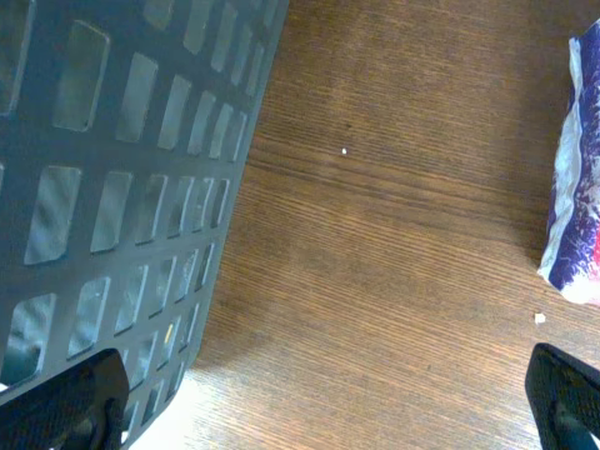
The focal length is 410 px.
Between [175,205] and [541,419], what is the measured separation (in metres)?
0.154

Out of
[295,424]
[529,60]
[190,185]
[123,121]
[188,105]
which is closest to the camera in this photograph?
[123,121]

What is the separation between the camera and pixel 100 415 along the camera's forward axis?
89 millimetres

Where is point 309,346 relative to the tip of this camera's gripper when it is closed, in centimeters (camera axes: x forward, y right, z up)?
(17.6, 0.0, -4.7)

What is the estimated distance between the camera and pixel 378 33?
25.1 centimetres

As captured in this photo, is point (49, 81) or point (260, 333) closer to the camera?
point (49, 81)

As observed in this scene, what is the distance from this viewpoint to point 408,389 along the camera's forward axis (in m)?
0.253

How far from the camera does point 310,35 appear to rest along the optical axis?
26.4 centimetres

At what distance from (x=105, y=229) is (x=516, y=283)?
0.710 feet

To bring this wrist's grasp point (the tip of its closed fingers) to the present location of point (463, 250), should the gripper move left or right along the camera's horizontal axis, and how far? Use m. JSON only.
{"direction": "right", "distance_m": 0.093}

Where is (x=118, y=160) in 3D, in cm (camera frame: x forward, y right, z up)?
(13.5, -5.8, 2.1)

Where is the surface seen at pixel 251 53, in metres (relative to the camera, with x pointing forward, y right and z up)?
(0.216, -0.025, 0.091)

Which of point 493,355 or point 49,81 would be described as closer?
point 49,81

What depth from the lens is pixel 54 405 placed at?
7.5cm

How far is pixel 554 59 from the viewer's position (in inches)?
8.71

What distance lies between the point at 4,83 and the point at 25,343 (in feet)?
0.235

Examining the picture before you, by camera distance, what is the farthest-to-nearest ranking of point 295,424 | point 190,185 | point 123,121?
1. point 295,424
2. point 190,185
3. point 123,121

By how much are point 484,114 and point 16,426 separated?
24.8 cm

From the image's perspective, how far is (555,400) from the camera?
8.0 cm

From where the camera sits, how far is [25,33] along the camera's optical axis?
0.093m

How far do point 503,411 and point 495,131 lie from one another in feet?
0.555

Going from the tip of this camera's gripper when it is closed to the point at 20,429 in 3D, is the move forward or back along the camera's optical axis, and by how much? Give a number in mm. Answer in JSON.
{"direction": "back", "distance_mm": 27}

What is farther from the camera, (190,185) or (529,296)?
(529,296)

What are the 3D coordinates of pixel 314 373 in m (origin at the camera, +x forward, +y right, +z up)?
(0.271, 0.010, -0.099)

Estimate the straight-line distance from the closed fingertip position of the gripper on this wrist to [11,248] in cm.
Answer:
8.3

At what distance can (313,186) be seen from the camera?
0.266 metres

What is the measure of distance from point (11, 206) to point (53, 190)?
0.039ft
